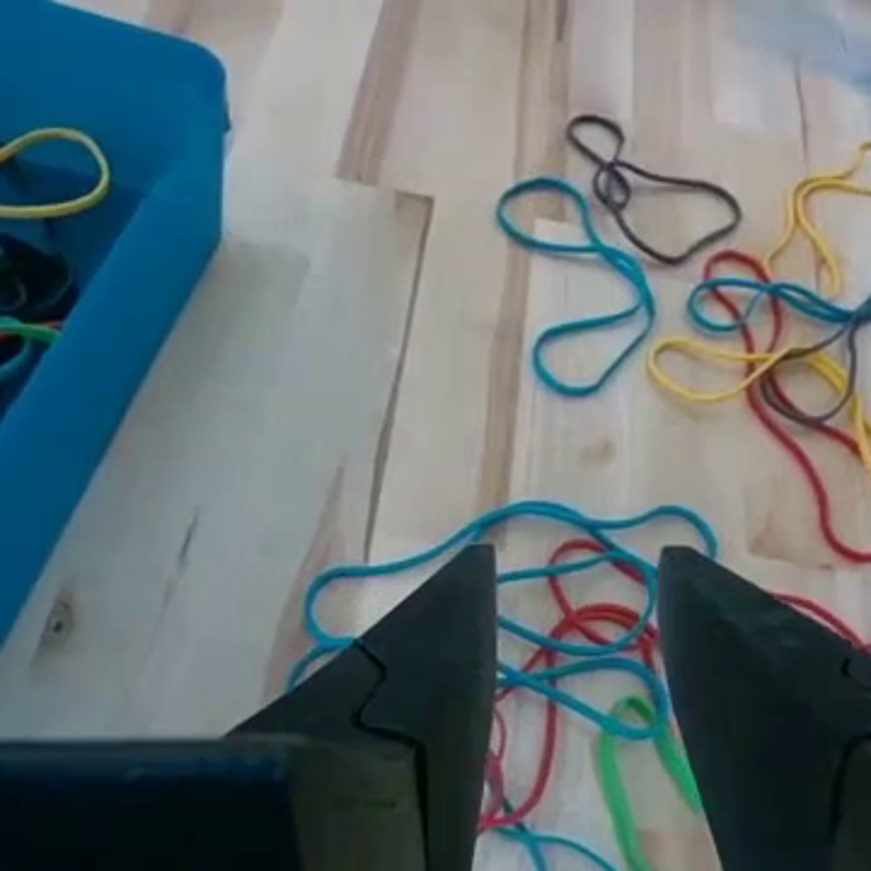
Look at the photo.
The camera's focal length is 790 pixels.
Sideways, where's the teal bin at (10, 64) compared to the fingertips?
[1] 18.5 centimeters left [2] 18.5 centimeters right
1
In the image, to point at the teal bin, up or down for the end effector?
[1] up [2] down
1
How far ahead along the tool axis is the teal bin from the TCP?
[1] 89.1 centimeters [2] 186.7 centimeters [3] 42.5 centimeters [4] 20.3 centimeters
4
